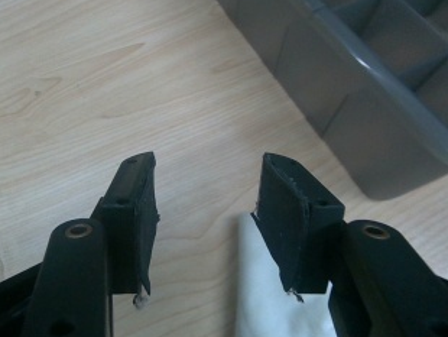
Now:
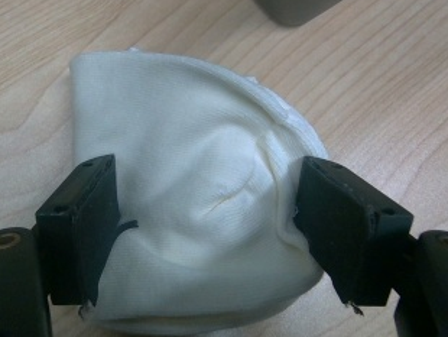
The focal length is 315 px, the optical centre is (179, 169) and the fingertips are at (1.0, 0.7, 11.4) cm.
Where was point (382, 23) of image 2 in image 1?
[442, 207]
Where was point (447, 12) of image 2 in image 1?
out of view
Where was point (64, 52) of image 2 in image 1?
[230, 195]
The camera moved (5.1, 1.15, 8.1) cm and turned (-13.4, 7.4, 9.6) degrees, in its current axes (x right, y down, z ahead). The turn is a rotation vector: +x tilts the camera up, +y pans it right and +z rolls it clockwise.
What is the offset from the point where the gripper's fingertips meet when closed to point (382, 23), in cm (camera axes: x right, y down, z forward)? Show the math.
Match in image 1: (442, 207)
Lens distortion: small
With the camera's turn undone = (442, 207) rotated by (13.4, -7.4, -9.6) degrees = (379, 95)
Disparity in y = 95 - 23 = 72 px
Pixels from centre = 95 - 169 = -74 px
Depth = (focal length * move down - pixels from centre * move ahead) / disparity = (315 * 1.15 - (-74) * 8.1) / 72 = (362.25 - (-599.4)) / 72 = 961.65 / 72 = 13.4 cm
Right of the camera = (x - centre x) * depth / focal length = (382 - 179) * 13.4 / 315 = 8.6 cm
Down from the camera = (y - centre y) * depth / focal length = (23 - 169) * 13.4 / 315 = -6.2 cm
Offset = (right, down, depth) - fingertips = (8.6, -6.2, 13.4) - (1.0, 0.7, 11.4) = (7.6, -6.9, 2.0) cm
Is that point where the fingertips would close? no
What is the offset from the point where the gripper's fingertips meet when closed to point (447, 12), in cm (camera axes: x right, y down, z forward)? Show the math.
Match in image 1: out of view, so can't triangulate
Depth ~ 13.5 cm
Right of the camera = (x - centre x) * depth / focal length = (447 - 179) * 13.5 / 315 = 11.5 cm
Down from the camera = (y - centre y) * depth / focal length = (12 - 169) * 13.5 / 315 = -6.7 cm
Offset = (right, down, depth) - fingertips = (11.5, -6.7, 13.5) - (1.0, 0.7, 11.4) = (10.5, -7.4, 2.1) cm
Is that point where the fingertips would close? no
